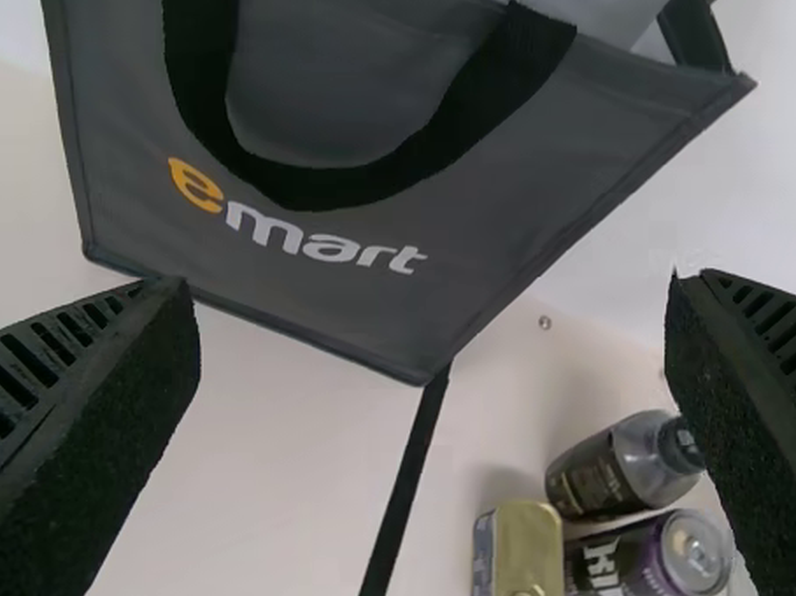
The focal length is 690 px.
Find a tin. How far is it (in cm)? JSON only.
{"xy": [525, 558], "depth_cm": 50.6}
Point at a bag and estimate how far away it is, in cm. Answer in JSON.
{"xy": [114, 56], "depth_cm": 31.9}
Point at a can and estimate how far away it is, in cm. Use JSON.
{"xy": [630, 568], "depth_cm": 46.1}
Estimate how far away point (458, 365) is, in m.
0.613
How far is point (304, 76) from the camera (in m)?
0.280
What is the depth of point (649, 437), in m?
0.493
